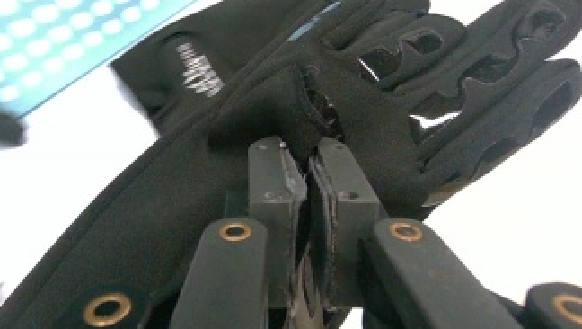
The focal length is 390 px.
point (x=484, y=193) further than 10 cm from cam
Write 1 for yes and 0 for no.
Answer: 1
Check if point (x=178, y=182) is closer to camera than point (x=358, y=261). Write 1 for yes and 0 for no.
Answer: 0
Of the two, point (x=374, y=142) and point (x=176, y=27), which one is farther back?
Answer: point (x=176, y=27)
